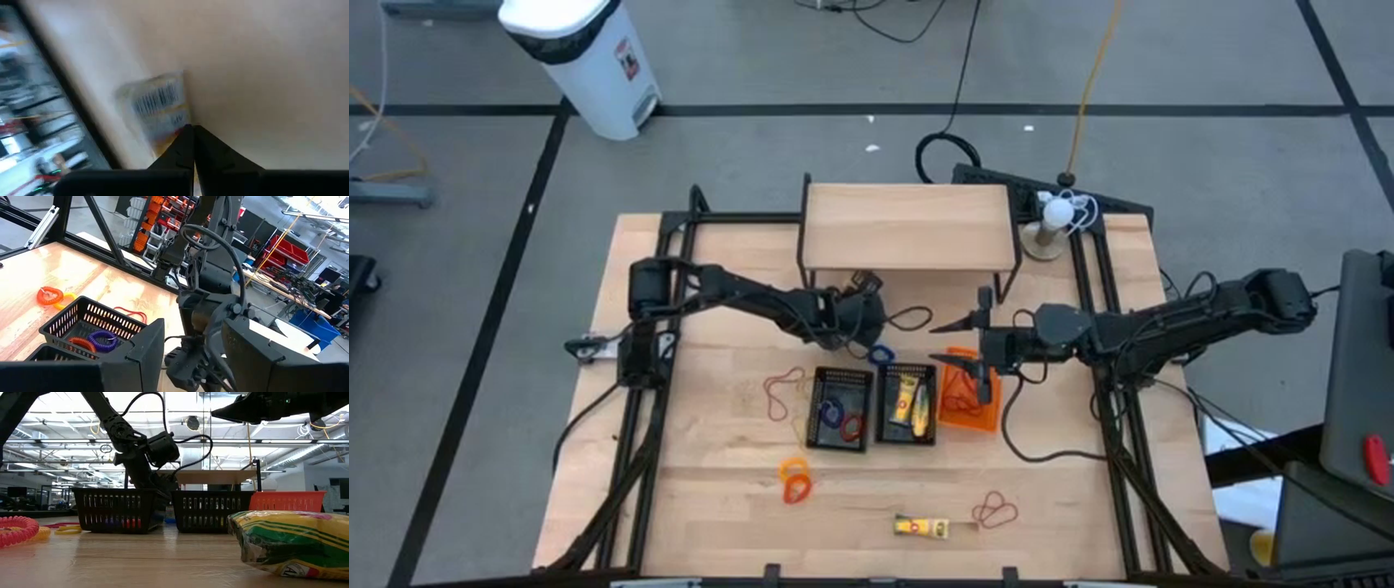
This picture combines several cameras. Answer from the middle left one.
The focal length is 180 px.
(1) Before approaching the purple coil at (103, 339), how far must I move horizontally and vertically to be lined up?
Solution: Aligning the claw with the purple coil at (103, 339) in the gripper frame takes 0.153 m to the left and 0.148 m down.
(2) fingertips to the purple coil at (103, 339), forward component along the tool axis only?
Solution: In the gripper's forward direction, the gap from the tips to the purple coil at (103, 339) measures 0.199 m.
